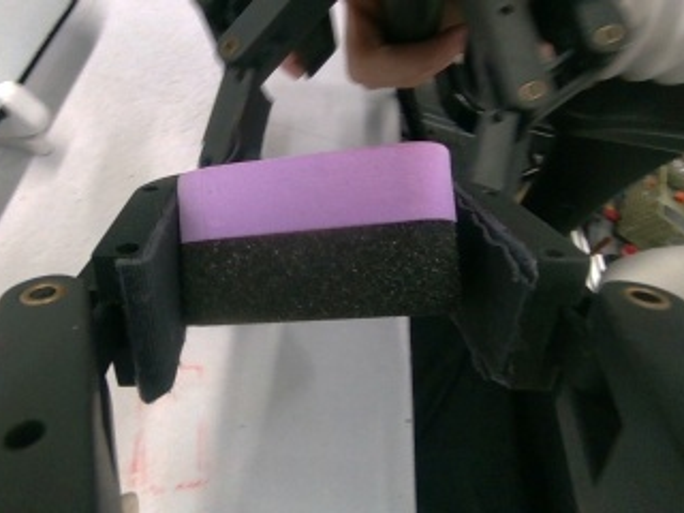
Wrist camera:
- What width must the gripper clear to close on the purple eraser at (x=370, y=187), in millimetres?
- Just about 16 millimetres.
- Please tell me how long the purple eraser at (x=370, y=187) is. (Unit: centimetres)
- About 5.7 centimetres, I think.
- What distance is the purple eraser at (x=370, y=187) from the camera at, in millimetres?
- Close to 94 millimetres.
